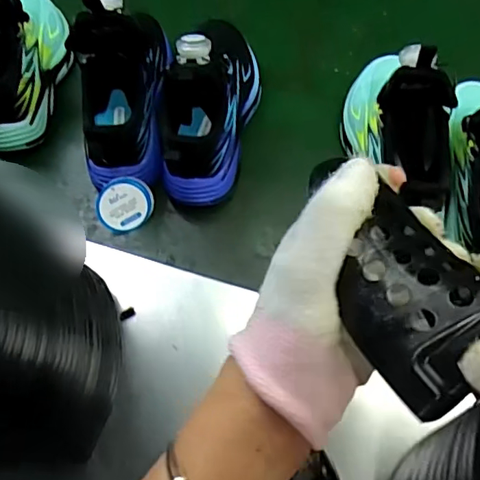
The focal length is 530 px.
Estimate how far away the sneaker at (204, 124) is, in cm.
50.7
